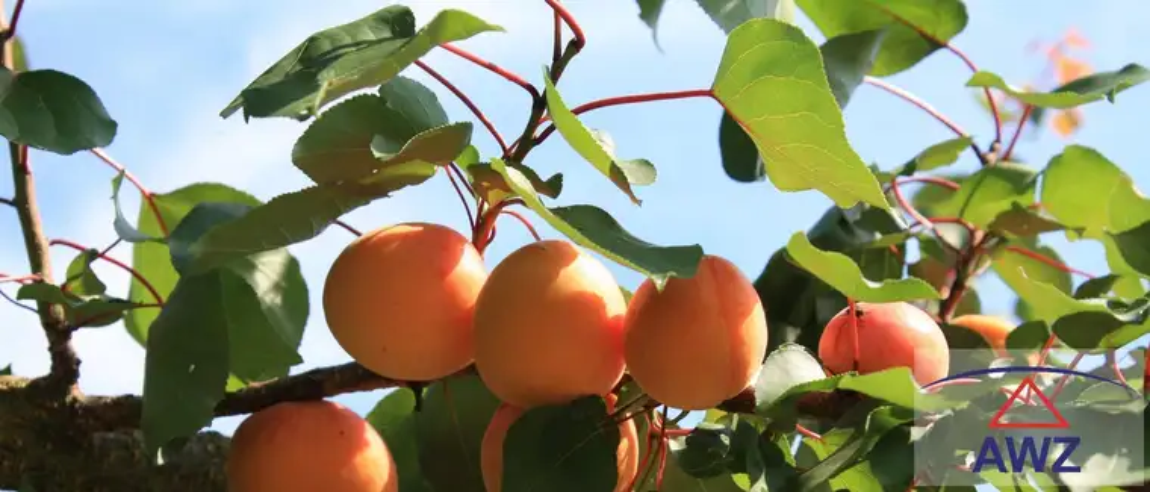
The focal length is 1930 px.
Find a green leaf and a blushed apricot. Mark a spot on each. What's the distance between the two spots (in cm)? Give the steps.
Green leaf: at (350, 59), depth ~ 57.1 cm
Blushed apricot: at (550, 326), depth ~ 56.7 cm
Gap across the image ~ 9.8 cm
Depth gap = 57.1 - 56.7 = 0.4 cm
Straight-line distance = sqrt(gap across the image**2 + depth gap**2) = sqrt(9.8**2 + 0.4**2) = 9.8 cm
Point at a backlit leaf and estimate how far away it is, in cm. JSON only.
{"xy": [792, 112], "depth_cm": 56.7}
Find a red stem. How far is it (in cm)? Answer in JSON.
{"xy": [627, 102], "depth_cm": 59.9}
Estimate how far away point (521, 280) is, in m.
0.571
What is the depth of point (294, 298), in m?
0.716
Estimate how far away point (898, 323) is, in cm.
63.4
